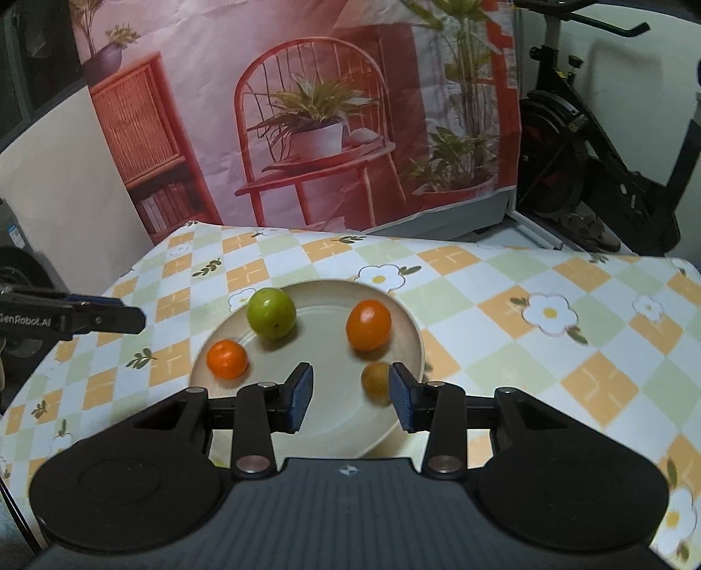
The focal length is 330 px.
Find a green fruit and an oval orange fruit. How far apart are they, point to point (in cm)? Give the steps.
Green fruit: at (270, 312), depth ≈ 28.3 cm
Oval orange fruit: at (368, 324), depth ≈ 25.9 cm
Difference in the image plane ≈ 8.4 cm
Depth difference = 28.3 - 25.9 = 2.4 cm
Straight-line distance = √(difference in the image plane² + depth difference²) = √(8.4² + 2.4²) = 8.7 cm
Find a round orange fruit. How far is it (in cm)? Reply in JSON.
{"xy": [227, 359], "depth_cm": 26.1}
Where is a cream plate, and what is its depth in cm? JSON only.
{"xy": [407, 333], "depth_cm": 25.7}
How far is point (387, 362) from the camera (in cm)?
23.3
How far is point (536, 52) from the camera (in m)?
0.768
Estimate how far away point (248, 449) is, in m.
0.062
